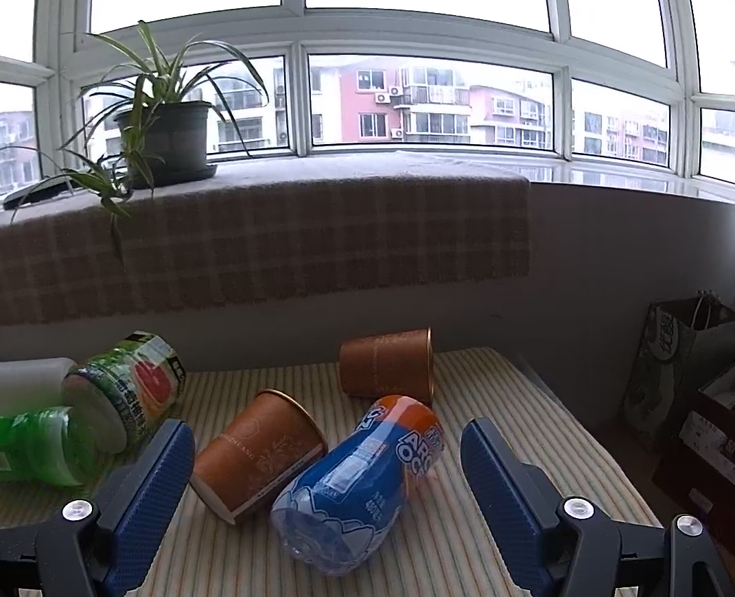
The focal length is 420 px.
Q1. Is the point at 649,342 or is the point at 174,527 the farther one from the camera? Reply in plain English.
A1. The point at 649,342 is deeper.

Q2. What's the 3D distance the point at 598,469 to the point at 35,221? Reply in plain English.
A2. 62.2 cm

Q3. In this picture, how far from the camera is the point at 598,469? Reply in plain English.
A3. It's roughly 28.6 cm from the lens.

